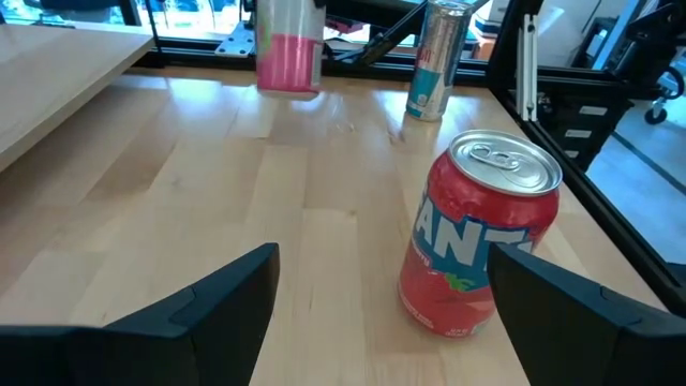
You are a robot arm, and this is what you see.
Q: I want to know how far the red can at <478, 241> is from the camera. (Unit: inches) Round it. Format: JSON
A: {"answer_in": 6}
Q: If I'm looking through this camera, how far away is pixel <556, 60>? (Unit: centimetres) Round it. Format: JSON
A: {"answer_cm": 303}
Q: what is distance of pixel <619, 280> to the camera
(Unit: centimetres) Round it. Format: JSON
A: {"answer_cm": 28}
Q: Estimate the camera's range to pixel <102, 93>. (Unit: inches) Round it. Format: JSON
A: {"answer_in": 17}
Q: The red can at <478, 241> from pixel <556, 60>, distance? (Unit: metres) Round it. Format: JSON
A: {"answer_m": 3.60}
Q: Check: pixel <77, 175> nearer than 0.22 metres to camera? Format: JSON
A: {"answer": false}
